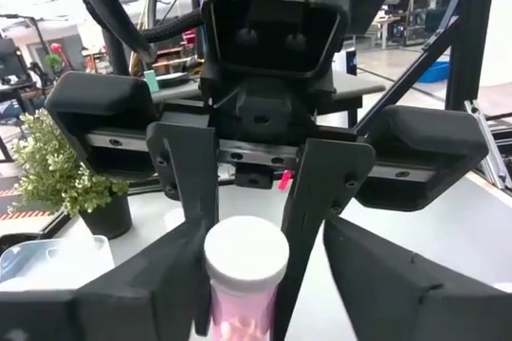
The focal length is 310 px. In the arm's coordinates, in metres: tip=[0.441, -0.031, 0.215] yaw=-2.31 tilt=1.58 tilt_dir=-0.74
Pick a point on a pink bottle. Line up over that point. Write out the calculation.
Pink bottle: pixel (244, 278)
Going straight down, the gripper lands at: (273, 275)
Offset right in the image ≈ -0.008 m
Offset up in the image ≈ -0.028 m
Image right, in the arm's axes = (cos(yaw), sin(yaw)) = (cos(-2.31), sin(-2.31)) = (-0.674, -0.739)
Image up, in the arm's axes = (-sin(yaw), cos(yaw)) = (0.739, -0.674)
Move = offset right × image right + offset up × image up = -0.008 × (-0.674, -0.739) + (-0.028) × (0.739, -0.674) = (-0.015, 0.025) m
Goal = tip + move = (0.441, -0.031) + (-0.015, 0.025) = (0.426, -0.006) m
Length of the move = √((-0.015)² + 0.025²) = 0.029 m
Lined up to begin with (within 0.02 m)? 0.029 ≥ 0.02, so no
